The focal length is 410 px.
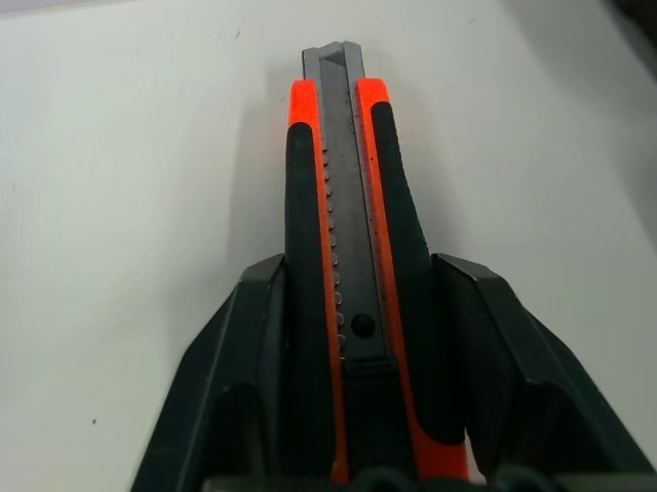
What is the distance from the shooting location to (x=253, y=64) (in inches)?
4.88

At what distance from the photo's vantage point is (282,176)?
4.13 inches

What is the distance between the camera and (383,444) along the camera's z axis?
73mm

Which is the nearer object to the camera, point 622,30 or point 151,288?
point 151,288

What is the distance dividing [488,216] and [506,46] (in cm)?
6.8

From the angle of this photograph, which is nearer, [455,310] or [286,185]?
[455,310]

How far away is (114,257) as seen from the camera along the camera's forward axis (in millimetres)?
100

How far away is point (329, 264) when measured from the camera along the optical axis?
0.295 ft

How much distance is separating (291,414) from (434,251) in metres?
0.048

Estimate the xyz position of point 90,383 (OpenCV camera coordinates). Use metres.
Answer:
(-0.052, 0.030, 0.088)

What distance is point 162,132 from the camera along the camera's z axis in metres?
0.115

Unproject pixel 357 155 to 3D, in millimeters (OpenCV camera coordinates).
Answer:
(9, -25, 111)

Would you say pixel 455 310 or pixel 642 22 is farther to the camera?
pixel 642 22

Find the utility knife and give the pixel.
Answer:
[349,267]

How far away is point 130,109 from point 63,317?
0.209 feet

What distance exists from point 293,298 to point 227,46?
90 millimetres

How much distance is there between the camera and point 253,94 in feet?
0.388

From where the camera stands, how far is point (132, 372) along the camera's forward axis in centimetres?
8.9
